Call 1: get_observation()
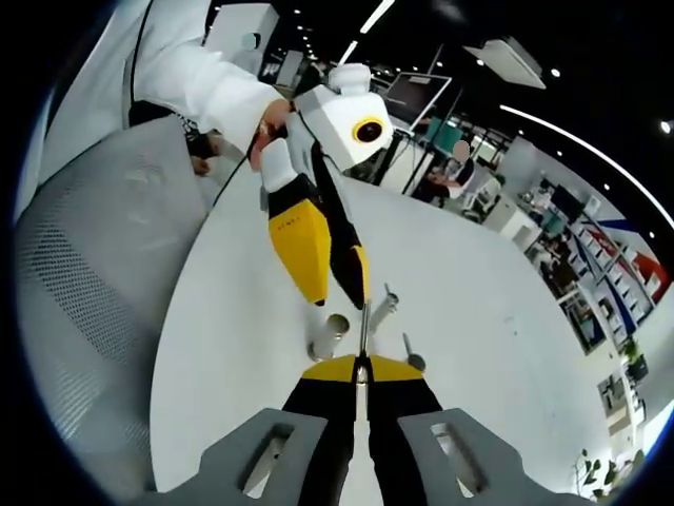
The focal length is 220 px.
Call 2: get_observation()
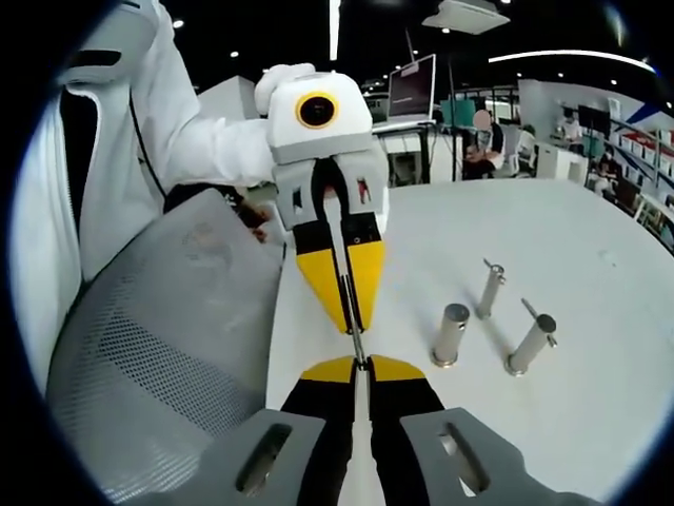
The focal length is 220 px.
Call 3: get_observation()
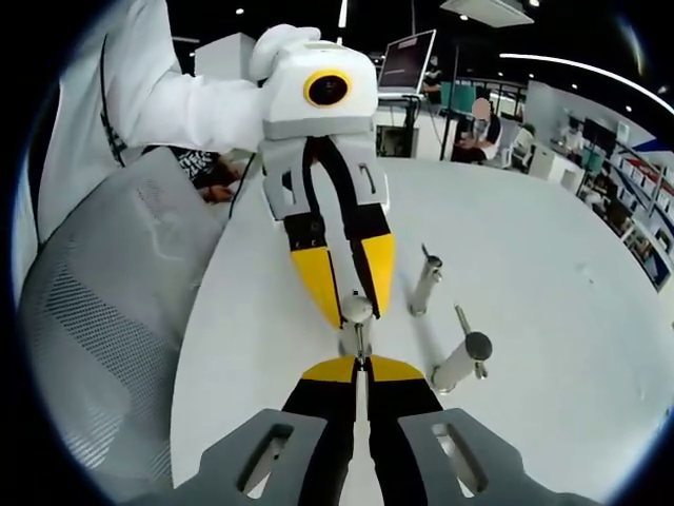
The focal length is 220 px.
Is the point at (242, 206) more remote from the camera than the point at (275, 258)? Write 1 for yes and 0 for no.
1
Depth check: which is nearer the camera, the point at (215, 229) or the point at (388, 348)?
The point at (388, 348).
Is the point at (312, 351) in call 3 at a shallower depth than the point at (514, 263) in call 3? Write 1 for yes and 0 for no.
1
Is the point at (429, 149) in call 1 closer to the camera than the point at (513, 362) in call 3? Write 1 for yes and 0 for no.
0
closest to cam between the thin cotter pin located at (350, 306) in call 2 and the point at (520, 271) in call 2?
The thin cotter pin located at (350, 306) in call 2.
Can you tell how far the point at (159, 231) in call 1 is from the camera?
0.199 m.
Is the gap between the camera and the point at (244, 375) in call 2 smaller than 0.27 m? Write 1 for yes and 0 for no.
1
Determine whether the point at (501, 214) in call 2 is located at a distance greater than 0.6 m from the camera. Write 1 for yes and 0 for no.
0
